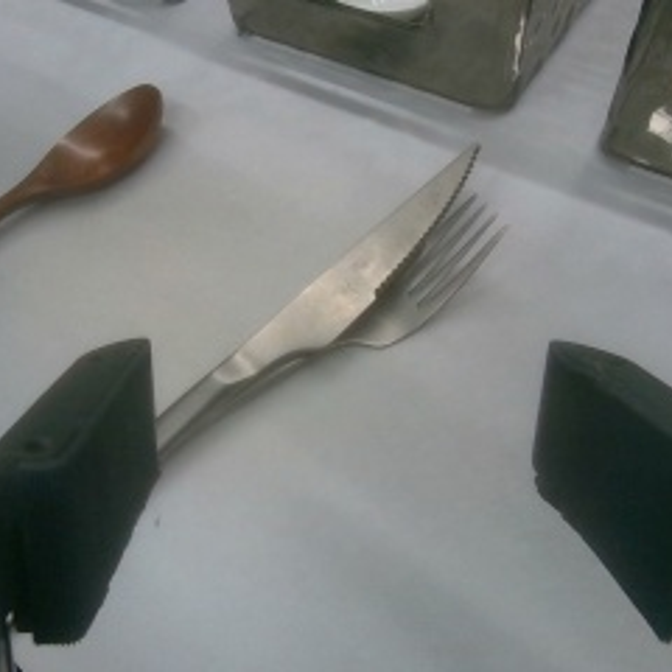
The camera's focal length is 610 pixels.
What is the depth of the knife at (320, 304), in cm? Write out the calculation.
True span ~ 1.9 cm
Edges: (307, 289), (342, 329)
Span in pixels = sqrt((342 - 307)**2 + (329 - 289)**2) = 53 px
Depth = focal length * true span / span in pixels = 610 * 1.9 / 53 = 21.9 cm
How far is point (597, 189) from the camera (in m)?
0.23
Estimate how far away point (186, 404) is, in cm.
20.3
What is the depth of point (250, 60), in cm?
29.9
